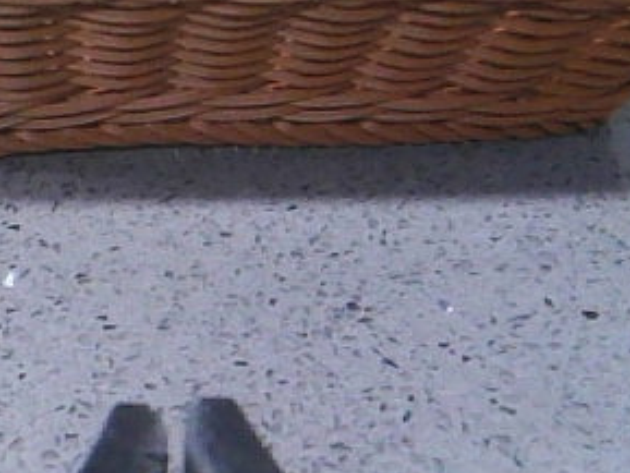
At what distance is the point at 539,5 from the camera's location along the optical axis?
0.724ft

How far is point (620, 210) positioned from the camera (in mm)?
249

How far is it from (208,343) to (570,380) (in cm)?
6.5

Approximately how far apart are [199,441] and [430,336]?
11.4 centimetres

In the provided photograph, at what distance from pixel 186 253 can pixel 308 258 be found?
0.03 metres

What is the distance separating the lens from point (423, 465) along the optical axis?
181 millimetres

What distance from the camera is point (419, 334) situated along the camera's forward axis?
0.684 feet

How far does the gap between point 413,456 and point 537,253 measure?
6.7 centimetres

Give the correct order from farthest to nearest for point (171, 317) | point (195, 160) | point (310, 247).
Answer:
point (195, 160) > point (310, 247) > point (171, 317)

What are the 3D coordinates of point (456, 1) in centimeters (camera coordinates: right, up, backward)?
(2.7, 4.6, -21.5)

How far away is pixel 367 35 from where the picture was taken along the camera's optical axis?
223 millimetres

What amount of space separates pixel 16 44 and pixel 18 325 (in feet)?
0.19

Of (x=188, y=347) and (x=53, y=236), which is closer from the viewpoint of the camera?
(x=188, y=347)

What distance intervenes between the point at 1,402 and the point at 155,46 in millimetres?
81

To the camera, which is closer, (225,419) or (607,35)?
(225,419)

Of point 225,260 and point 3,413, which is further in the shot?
point 225,260

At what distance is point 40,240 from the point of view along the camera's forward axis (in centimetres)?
22.3

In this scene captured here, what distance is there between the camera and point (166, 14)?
8.30 inches

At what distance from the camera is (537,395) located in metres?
0.20

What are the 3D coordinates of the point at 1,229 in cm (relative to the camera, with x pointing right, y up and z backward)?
(-6.7, 0.1, -22.5)

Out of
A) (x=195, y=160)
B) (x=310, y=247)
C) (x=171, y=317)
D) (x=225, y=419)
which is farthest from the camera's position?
(x=195, y=160)

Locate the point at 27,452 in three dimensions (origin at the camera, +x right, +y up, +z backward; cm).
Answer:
(-4.8, -3.6, -17.5)

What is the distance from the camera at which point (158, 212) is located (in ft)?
0.77
